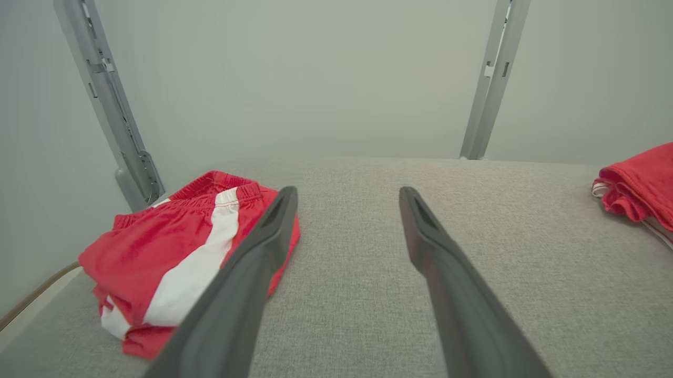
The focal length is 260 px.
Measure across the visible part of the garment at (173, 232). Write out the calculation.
Actual size: about 18.0 cm
Edge pixels: (102, 325), (220, 171)
Apparent size = sqrt((220 - 102)^2 + (325 - 171)^2) = 194 px
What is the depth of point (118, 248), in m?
0.200
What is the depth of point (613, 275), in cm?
22.2
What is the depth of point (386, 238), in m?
0.267
